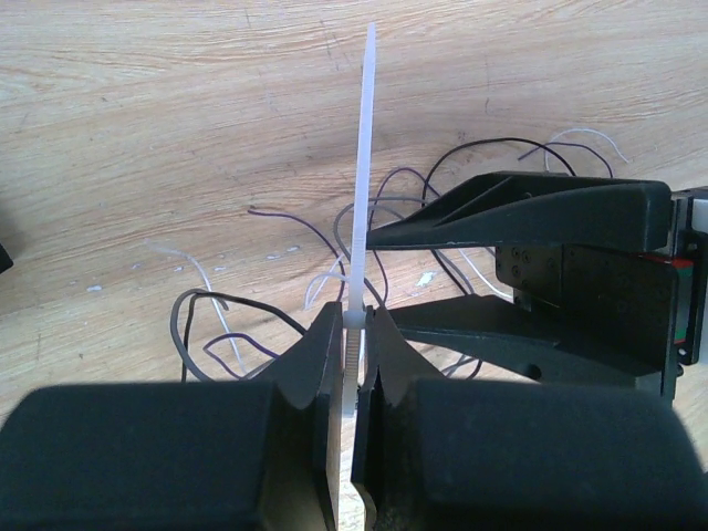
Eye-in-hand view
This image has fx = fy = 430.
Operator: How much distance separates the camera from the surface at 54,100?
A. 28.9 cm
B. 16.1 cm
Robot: A.
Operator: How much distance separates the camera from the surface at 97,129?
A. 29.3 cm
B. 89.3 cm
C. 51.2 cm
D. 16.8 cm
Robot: A.
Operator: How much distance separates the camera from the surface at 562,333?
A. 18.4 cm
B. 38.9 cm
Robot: A.
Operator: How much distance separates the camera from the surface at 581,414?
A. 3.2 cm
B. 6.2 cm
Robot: A.
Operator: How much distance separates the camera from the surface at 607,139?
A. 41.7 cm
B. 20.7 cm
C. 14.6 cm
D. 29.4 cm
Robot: A.
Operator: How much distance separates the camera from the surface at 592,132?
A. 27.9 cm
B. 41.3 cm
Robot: B.
